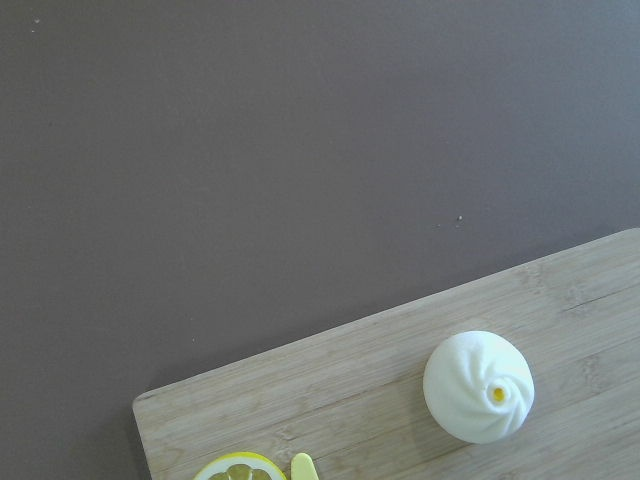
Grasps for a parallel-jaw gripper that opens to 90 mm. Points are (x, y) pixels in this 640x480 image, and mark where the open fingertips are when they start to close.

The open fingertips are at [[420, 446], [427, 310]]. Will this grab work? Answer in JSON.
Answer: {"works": false, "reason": "slips"}

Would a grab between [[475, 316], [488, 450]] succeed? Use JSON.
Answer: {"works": true}

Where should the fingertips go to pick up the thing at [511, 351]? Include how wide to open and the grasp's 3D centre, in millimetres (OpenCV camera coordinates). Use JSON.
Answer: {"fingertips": [[453, 457], [487, 314]], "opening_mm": 83, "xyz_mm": [86, 81, 266]}

